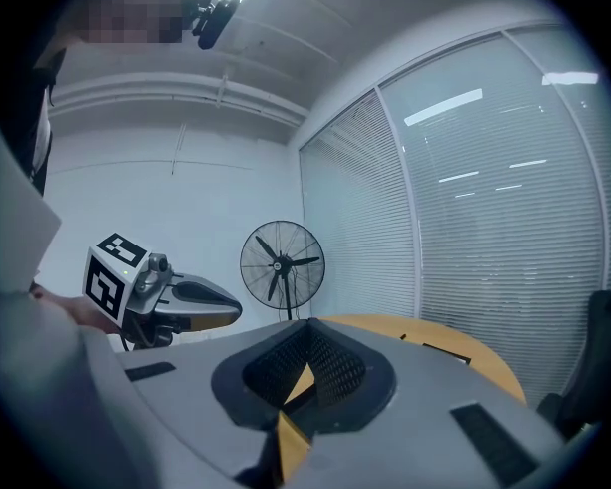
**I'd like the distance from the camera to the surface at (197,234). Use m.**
1.26

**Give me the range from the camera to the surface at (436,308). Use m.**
0.65

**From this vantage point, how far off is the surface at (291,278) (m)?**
1.37

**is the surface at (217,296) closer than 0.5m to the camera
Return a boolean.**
True

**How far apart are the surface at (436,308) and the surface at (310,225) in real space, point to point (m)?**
1.26

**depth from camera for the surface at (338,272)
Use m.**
1.26

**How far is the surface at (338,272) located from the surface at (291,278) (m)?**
0.44

